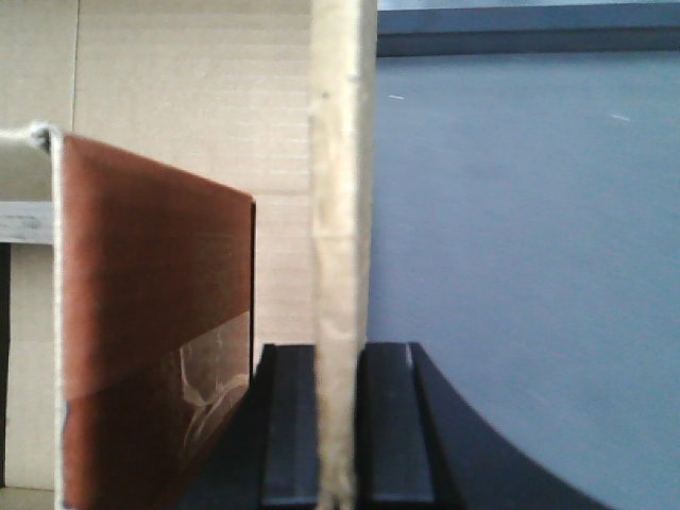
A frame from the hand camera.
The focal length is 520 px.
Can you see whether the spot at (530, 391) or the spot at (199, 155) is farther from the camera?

the spot at (530, 391)

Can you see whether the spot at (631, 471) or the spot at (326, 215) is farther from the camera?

the spot at (631, 471)

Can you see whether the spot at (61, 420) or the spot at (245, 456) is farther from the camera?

the spot at (61, 420)

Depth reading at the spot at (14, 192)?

17.9 centimetres

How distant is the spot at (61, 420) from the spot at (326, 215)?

6.7 centimetres

